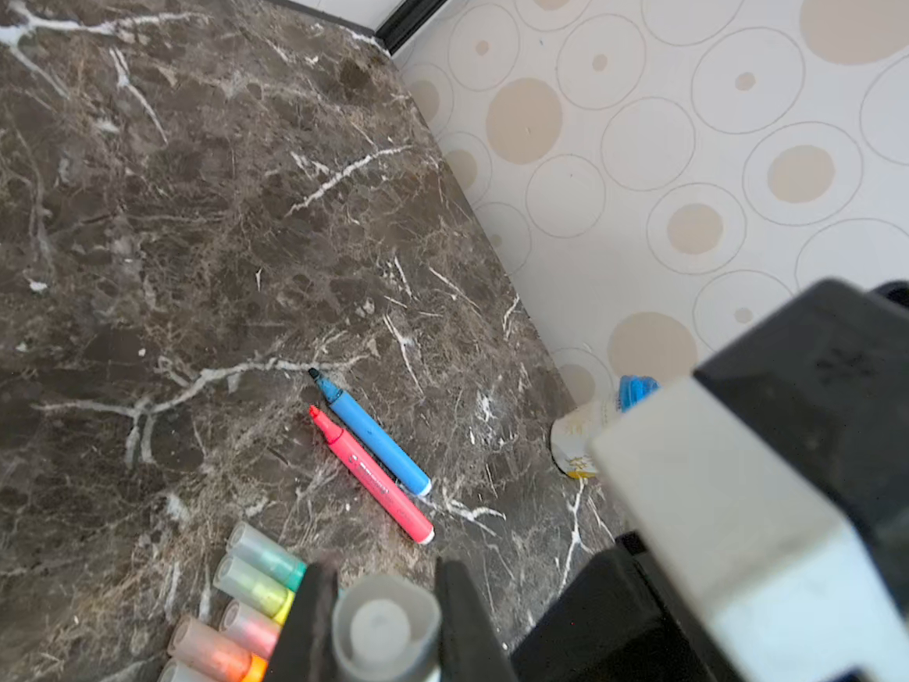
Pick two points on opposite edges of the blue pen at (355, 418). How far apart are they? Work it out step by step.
Physical size: about 12.1 cm
Edges: (309, 369), (426, 493)
Size in pixels = sqrt((426 - 309)^2 + (493 - 369)^2) = 170 px
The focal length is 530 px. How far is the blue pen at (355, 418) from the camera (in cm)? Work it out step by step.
Distance from the camera = focal length * physical size / size in pixels = 530 * 12.1 / 170 = 37.7 cm
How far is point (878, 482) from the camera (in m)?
0.061
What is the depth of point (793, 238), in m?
0.587
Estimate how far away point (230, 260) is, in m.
0.353
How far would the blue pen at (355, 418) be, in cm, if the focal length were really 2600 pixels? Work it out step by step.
Distance from the camera = focal length * physical size / size in pixels = 2600 * 12.1 / 170 = 185.1 cm
